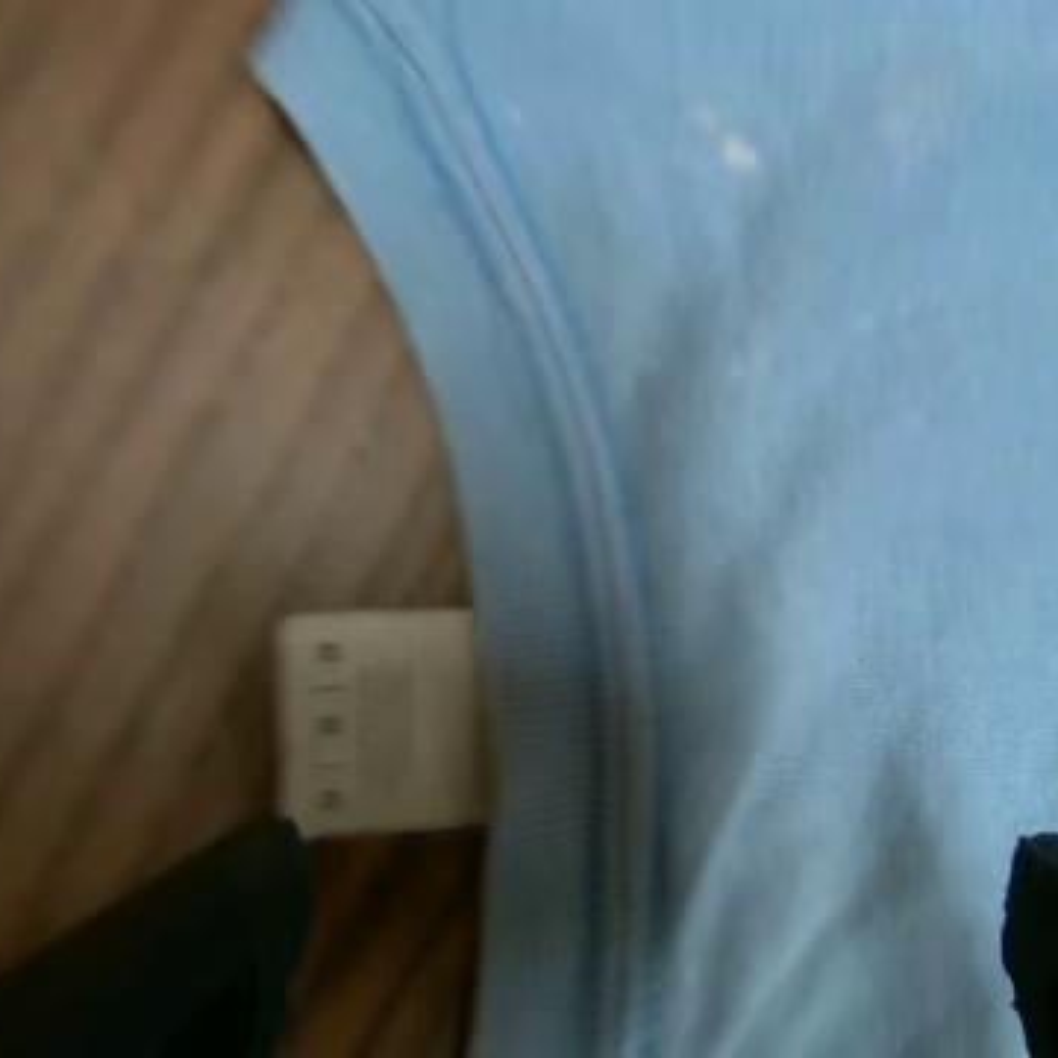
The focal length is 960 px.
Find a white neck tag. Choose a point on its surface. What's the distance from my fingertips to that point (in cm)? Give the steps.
Where the fingertips would meet: pixel (654, 869), depth ≈ 9.5 cm
White neck tag: pixel (383, 721), depth ≈ 12.1 cm
Forward = object depth − fingertip depth = 12.1 − 9.5 = 2.6 cm
Right of the fingertips ≈ -3.5 cm
Down from the fingertips ≈ -1.0 cm
Distance = √(forward² + right² + down²) = √(2.6² + (-3.5)² + (-1.0)²) = 4.5 cm
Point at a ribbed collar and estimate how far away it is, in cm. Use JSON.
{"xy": [559, 530], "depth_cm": 12.8}
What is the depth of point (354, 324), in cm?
12.4
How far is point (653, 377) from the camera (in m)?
0.132
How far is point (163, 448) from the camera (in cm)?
11.7
